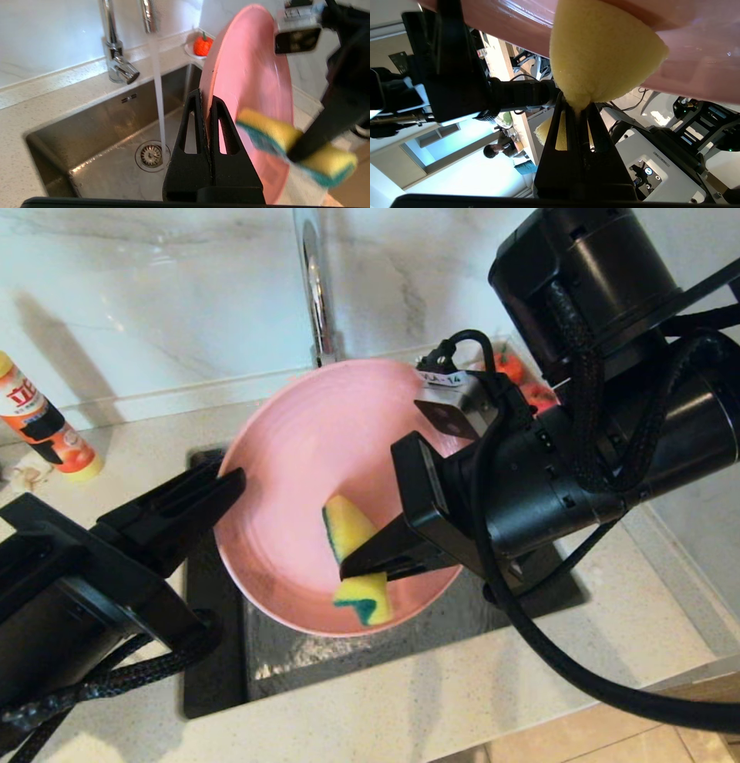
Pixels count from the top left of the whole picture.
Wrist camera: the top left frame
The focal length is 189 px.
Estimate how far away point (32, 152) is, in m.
0.40
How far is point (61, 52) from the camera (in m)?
0.46
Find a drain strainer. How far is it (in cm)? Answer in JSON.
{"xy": [151, 156], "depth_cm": 67.1}
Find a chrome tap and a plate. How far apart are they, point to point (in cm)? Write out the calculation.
Chrome tap: pixel (114, 43), depth ~ 45.9 cm
Plate: pixel (248, 78), depth ~ 21.5 cm
Gap in the image plane ~ 27.4 cm
Depth gap = 45.9 - 21.5 = 24.4 cm
Straight-line distance = sqrt(gap in the image plane**2 + depth gap**2) = sqrt(27.4**2 + 24.4**2) = 36.7 cm
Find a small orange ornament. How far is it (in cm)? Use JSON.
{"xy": [202, 46], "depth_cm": 65.3}
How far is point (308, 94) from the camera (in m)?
0.53
